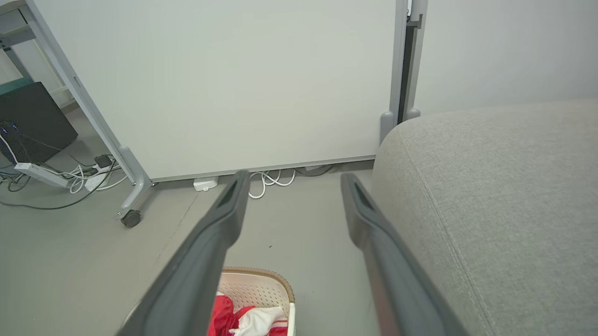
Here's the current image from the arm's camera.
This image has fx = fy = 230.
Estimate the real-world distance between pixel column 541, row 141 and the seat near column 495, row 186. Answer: 12.6 centimeters
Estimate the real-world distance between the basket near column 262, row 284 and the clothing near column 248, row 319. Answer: 6.6 centimeters
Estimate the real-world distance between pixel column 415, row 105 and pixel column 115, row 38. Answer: 89.6 centimeters
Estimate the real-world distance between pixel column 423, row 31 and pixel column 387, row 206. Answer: 48.8 centimeters
